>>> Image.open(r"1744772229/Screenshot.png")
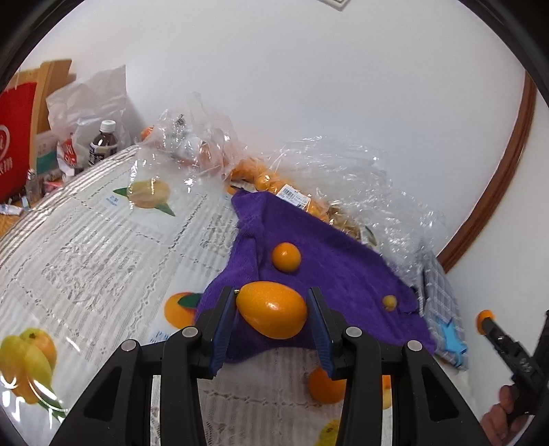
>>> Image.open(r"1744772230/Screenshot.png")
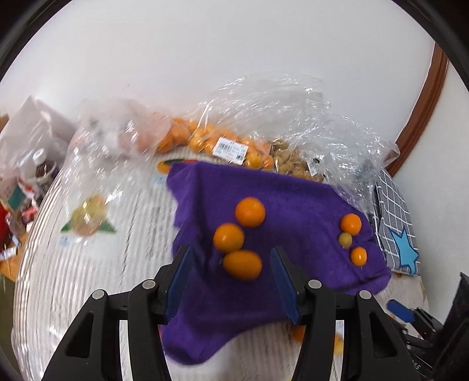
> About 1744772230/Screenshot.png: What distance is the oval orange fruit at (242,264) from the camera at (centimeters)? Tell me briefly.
Approximately 18.1 centimetres.
